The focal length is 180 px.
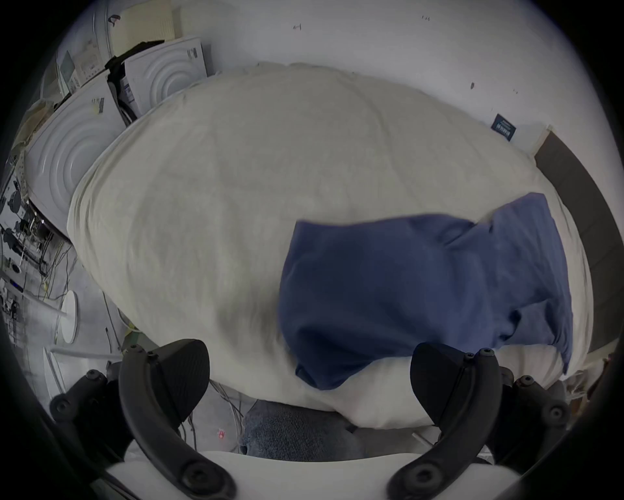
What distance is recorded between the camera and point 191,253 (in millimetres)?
146

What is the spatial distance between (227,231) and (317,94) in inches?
15.15

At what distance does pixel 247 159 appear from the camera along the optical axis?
0.662 feet

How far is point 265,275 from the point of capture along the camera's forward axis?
0.14 m

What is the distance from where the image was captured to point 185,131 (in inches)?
9.96

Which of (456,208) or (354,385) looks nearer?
(354,385)

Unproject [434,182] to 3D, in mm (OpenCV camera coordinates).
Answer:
(160, -90, 199)

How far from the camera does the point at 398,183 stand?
0.19 meters

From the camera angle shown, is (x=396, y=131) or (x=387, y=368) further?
(x=396, y=131)

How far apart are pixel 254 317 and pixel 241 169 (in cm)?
16.4

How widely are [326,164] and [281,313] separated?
0.543 ft

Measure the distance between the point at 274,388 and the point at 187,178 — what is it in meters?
0.25

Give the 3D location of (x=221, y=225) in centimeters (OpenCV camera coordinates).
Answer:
(-8.4, -2.3, 15.8)

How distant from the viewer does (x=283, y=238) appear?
0.504 feet

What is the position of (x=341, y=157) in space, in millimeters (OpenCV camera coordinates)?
(35, -113, 205)

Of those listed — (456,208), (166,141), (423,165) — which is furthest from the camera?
(166,141)

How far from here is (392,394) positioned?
0.350 feet

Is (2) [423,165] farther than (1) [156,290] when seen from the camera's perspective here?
Yes

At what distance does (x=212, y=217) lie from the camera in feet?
0.53

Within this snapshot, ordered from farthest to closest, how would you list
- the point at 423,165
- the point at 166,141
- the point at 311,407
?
1. the point at 166,141
2. the point at 423,165
3. the point at 311,407

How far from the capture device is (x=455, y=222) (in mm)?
161

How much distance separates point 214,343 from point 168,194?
184mm

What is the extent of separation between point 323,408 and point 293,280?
10.2 cm
